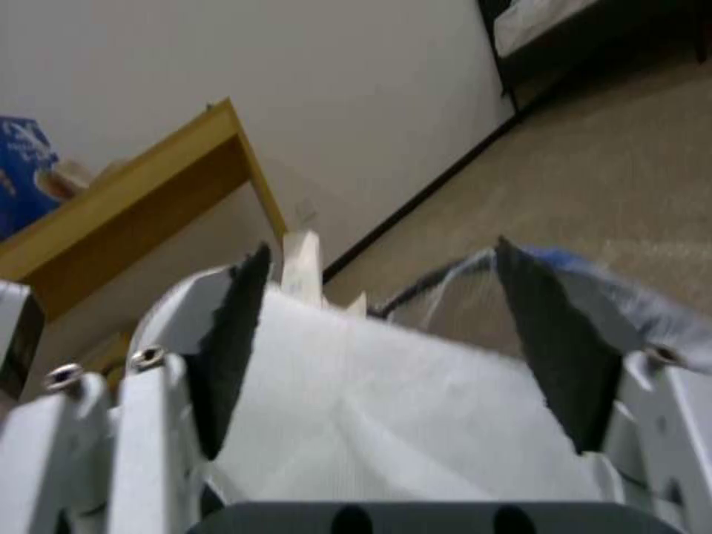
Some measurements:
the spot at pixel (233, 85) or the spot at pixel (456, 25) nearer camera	spot at pixel (233, 85)
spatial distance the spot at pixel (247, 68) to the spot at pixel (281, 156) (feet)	1.1
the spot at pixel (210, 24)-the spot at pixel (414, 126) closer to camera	spot at pixel (210, 24)
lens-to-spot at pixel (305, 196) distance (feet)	6.3
